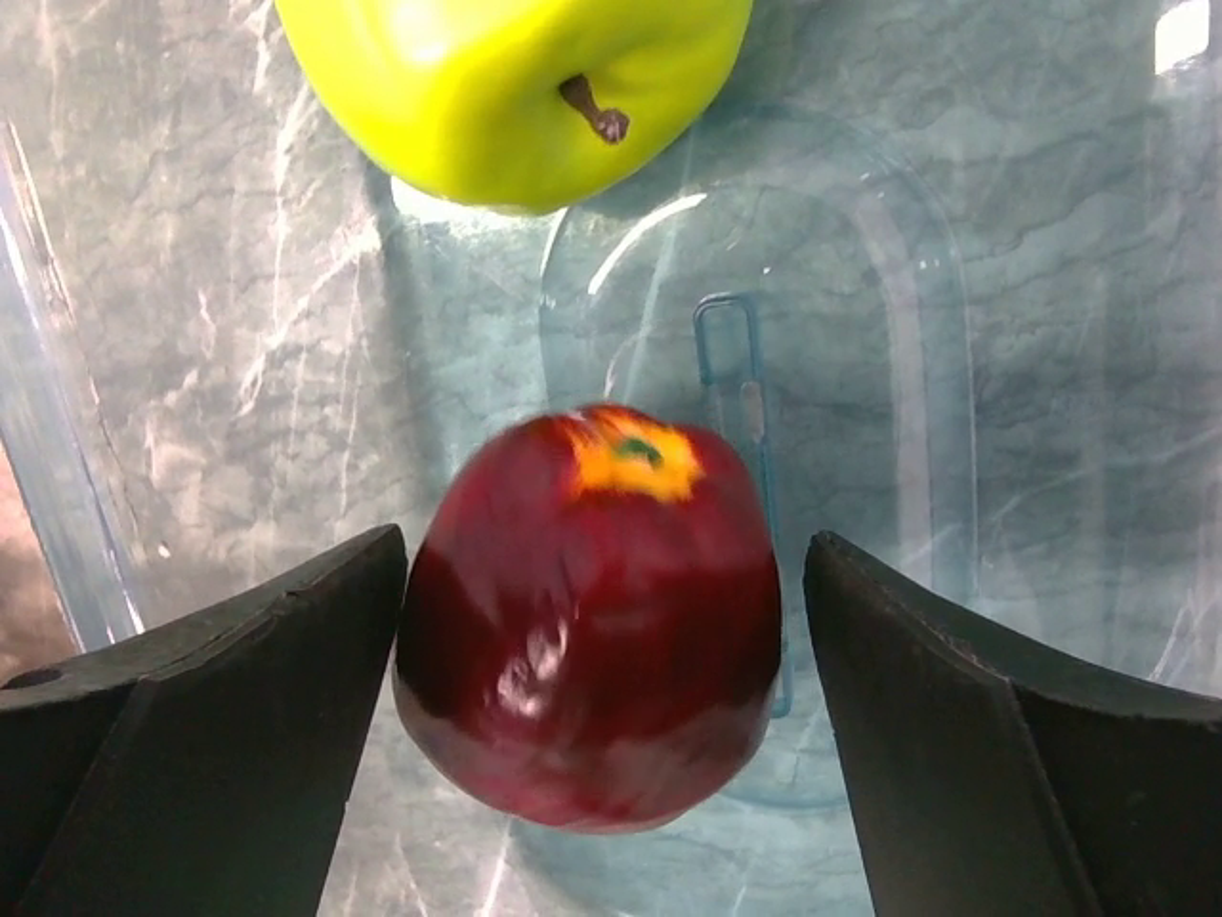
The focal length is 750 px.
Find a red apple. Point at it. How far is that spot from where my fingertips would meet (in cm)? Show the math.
Where the fingertips would meet: pixel (598, 547), depth ≈ 14.9 cm
Red apple: pixel (587, 658), depth ≈ 10.7 cm
Ahead = object depth - fingertip depth = 10.7 - 14.9 = -4.2 cm
Right of the fingertips ≈ 0.0 cm
Down from the fingertips ≈ 1.1 cm
Straight-line distance = √(ahead² + right² + down²) = √((-4.2)² + 0.0² + 1.1²) = 4.3 cm
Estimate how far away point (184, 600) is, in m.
0.255
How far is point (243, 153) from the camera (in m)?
0.198
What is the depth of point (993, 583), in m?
0.176
